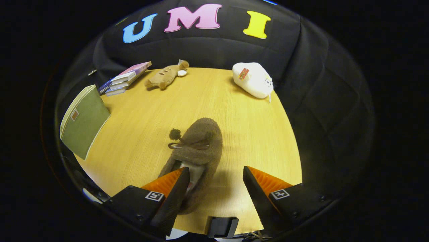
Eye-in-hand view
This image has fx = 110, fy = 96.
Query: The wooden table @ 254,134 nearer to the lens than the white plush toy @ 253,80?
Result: Yes.
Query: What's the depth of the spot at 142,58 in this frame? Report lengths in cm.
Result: 53.2 centimetres.
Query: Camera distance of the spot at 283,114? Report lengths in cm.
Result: 35.0 centimetres.
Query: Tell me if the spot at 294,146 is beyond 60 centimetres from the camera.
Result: No.
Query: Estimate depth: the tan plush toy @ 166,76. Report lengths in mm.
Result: 398 millimetres.
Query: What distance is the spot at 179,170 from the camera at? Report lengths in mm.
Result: 128 millimetres.
